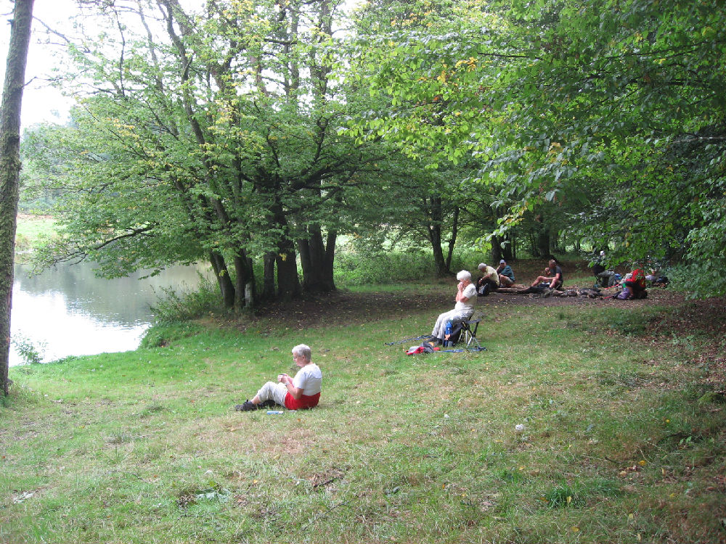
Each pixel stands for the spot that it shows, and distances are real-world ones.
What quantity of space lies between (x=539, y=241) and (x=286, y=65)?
47.1 ft

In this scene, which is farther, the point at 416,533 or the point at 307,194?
the point at 307,194

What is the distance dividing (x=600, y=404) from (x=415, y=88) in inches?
146

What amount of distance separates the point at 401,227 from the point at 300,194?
26.3ft

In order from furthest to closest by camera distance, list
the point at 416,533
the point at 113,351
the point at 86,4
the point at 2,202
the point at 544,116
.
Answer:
the point at 113,351 → the point at 86,4 → the point at 2,202 → the point at 544,116 → the point at 416,533

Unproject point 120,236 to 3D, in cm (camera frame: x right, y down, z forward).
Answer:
(-652, -95, 1348)

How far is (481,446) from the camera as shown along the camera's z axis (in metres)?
4.26

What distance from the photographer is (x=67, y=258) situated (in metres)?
13.2

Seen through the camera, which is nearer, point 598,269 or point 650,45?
point 650,45

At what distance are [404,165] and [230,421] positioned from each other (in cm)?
910

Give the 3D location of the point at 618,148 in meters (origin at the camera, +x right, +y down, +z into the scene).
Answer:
(2.50, -1.21, 4.91)

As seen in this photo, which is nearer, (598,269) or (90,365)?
(90,365)

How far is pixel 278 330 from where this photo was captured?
1333 cm

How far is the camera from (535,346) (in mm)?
8414

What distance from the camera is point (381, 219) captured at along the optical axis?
16172mm

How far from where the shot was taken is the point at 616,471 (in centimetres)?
356

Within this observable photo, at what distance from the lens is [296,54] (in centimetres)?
1118

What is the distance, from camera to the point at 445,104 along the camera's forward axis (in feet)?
23.0

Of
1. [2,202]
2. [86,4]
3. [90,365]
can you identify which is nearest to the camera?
[2,202]

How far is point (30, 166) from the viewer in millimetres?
13602

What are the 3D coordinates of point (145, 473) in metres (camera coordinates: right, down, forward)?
(-1.83, 1.70, 4.21)

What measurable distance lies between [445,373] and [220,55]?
8.58 meters

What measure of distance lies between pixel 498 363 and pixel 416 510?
4607 millimetres
